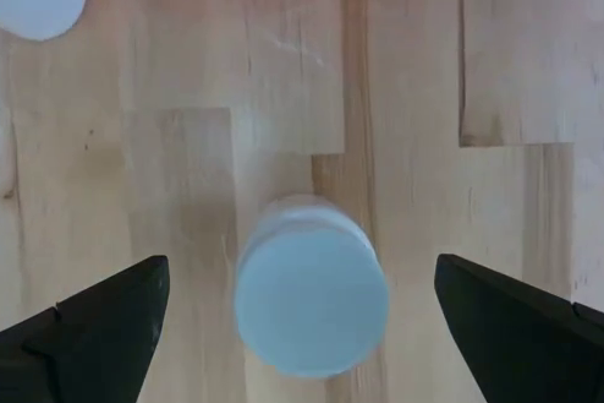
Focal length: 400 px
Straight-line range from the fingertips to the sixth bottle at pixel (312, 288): 1.9 centimetres.
